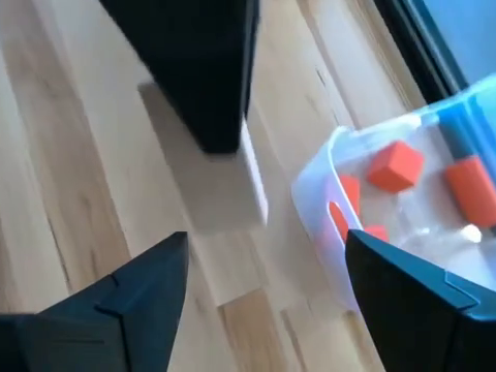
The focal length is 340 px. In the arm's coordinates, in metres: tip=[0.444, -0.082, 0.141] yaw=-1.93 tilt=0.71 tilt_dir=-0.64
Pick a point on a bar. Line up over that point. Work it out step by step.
Bar: pixel (235, 193)
Spot straight below the gripper: (205, 274)
Error right in the image ≈ -0.007 m (as if seen from straight overhead; perspective puts the point's pixel right of the landing spot)
Error up in the image ≈ 0.024 m
Image right, in the arm's axes = (cos(yaw), sin(yaw)) = (cos(-1.93), sin(-1.93)) = (-0.352, -0.936)
Image up, in the arm's axes = (-sin(yaw), cos(yaw)) = (0.936, -0.352)
Move = error right × image right + error up × image up = -0.007 × (-0.352, -0.936) + 0.024 × (0.936, -0.352) = (0.025, -0.002) m
New position = tip + move = (0.444, -0.082) + (0.025, -0.002) = (0.469, -0.084) m
Distance to move = √(0.025² + (-0.002)²) = 0.025 m
Lined up already (within 0.02 m)? 0.025 ≥ 0.02, so no
